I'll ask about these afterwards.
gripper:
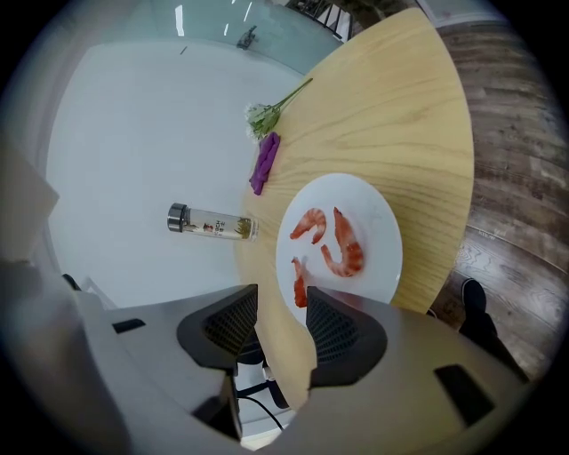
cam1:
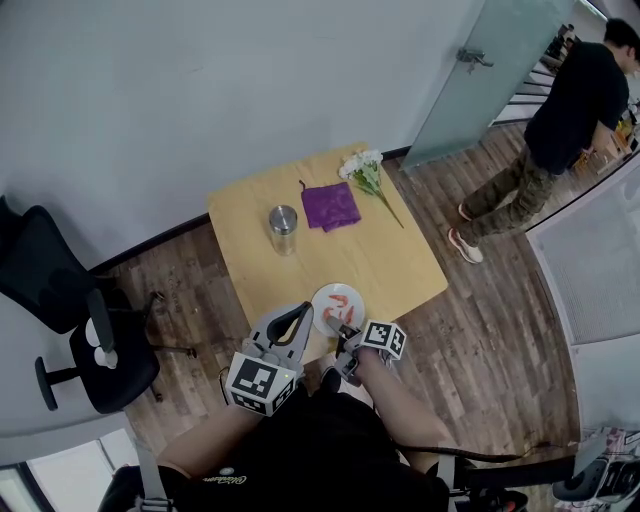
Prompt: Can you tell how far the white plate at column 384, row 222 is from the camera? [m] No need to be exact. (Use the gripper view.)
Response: 0.08 metres.

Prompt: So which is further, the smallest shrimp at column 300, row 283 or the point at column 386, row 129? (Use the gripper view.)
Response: The smallest shrimp at column 300, row 283.

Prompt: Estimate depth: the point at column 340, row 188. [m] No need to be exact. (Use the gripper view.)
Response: 0.11 metres.

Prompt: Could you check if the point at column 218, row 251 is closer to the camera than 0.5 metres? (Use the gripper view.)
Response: No.

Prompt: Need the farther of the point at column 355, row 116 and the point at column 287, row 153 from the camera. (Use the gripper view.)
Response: The point at column 287, row 153.

